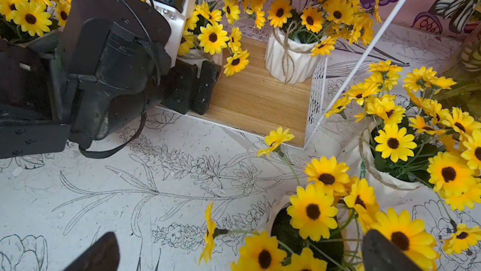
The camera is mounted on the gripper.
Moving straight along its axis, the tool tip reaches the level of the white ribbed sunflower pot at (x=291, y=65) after 33.3 centimeters.
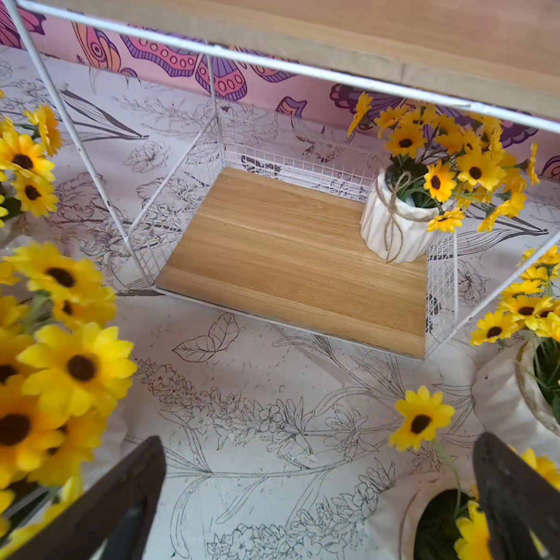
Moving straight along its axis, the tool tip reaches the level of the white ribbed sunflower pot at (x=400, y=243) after 26.7 centimeters.
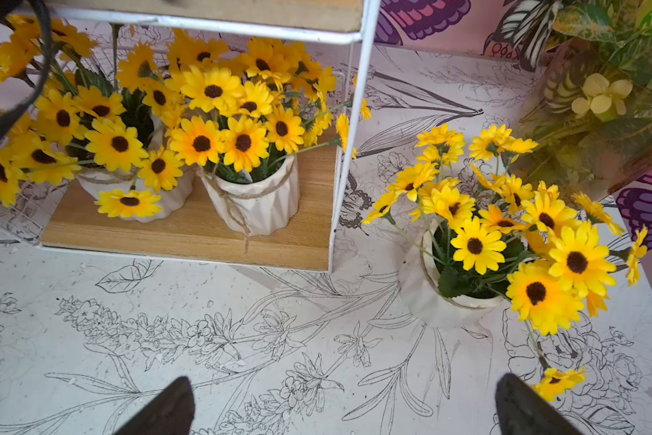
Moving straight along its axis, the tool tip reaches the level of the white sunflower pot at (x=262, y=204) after 19.6 centimeters.
